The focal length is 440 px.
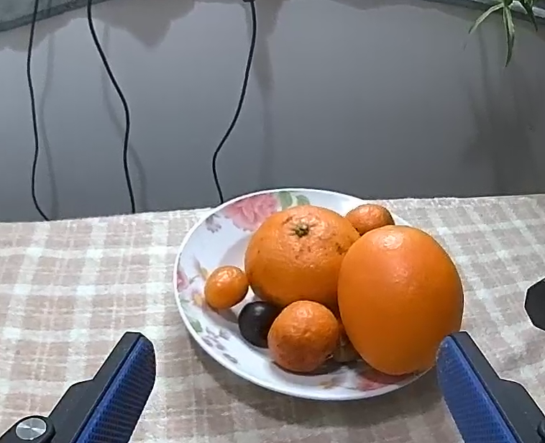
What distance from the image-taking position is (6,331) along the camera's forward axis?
0.241 meters

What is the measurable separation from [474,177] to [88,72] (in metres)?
0.565

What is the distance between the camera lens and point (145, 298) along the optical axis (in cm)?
28.2

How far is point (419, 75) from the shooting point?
1.698 ft

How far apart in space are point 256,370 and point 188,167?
0.364 metres

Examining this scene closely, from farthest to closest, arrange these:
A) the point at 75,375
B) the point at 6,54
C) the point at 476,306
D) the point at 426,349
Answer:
the point at 6,54
the point at 476,306
the point at 75,375
the point at 426,349

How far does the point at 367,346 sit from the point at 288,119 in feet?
1.218

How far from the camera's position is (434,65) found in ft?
1.674

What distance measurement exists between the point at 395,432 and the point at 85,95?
0.444 meters

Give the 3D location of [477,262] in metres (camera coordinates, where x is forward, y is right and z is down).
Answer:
(0.338, 0.170, 0.035)

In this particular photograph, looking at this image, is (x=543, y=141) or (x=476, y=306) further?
(x=543, y=141)

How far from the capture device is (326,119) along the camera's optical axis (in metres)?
0.533

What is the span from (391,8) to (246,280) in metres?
0.376

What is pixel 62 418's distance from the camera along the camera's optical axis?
7.8 cm

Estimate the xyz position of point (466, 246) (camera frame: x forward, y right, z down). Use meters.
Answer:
(0.355, 0.166, 0.022)

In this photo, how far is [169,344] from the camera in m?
0.255

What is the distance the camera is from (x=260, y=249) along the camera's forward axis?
0.837ft

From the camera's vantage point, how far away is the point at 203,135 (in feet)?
1.687

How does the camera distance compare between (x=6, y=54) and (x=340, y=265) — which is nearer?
(x=340, y=265)

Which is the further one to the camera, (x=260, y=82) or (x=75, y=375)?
(x=260, y=82)

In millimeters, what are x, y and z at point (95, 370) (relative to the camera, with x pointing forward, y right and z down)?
(233, -104, 86)

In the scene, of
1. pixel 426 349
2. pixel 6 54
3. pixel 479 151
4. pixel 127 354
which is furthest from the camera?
pixel 479 151

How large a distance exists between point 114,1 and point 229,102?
0.176 m
